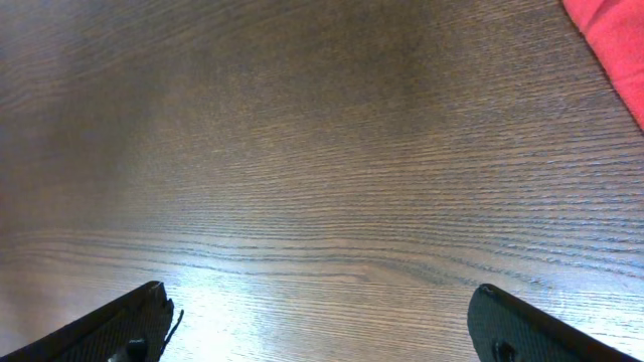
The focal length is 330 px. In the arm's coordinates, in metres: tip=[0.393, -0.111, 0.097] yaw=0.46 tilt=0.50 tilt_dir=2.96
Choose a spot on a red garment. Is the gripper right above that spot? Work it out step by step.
Red garment: at (609, 19)
Going straight down, the gripper lands at: (393, 216)
Offset right in the picture ≈ 0.088 m
Offset up in the picture ≈ 0.095 m
Picture right, in the arm's axes = (cos(yaw), sin(yaw)) = (cos(0.46), sin(0.46)) = (0.896, 0.444)
Picture up, in the arm's axes = (-sin(yaw), cos(yaw)) = (-0.444, 0.896)
Move = offset right · picture right + offset up · picture up = 0.088 · (0.896, 0.444) + 0.095 · (-0.444, 0.896) = (0.037, 0.124) m
Target = tip + move = (0.393, -0.111) + (0.037, 0.124) = (0.430, 0.013) m
Distance to move = √(0.037² + 0.124²) = 0.129 m
Lined up (within 0.02 m)? 0.129 ≥ 0.02, so no
